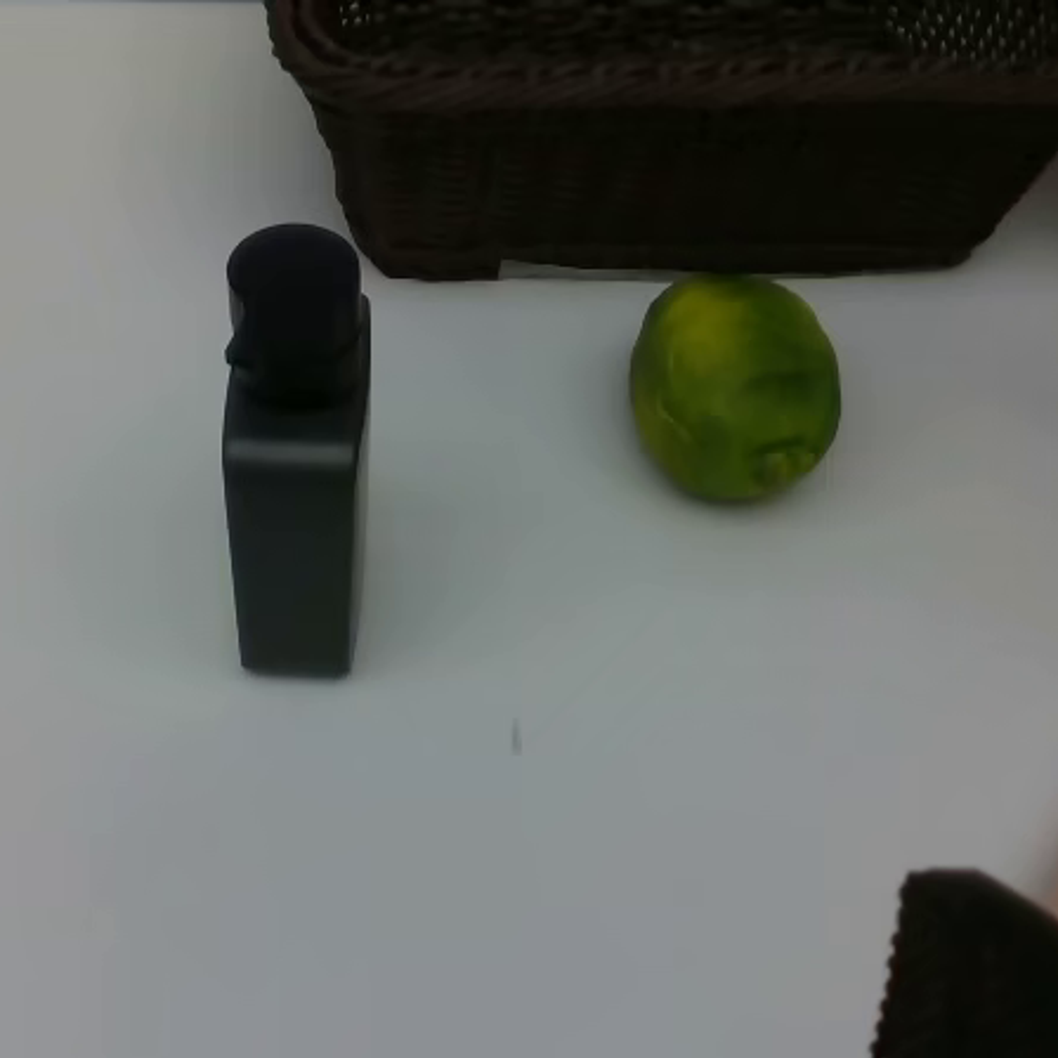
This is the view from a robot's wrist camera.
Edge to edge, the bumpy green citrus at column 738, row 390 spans 6.5 cm.
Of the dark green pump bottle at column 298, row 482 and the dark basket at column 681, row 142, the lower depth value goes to the dark green pump bottle.
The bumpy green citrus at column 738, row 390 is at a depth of 44.5 cm.
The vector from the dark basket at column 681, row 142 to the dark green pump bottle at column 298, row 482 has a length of 21.1 cm.
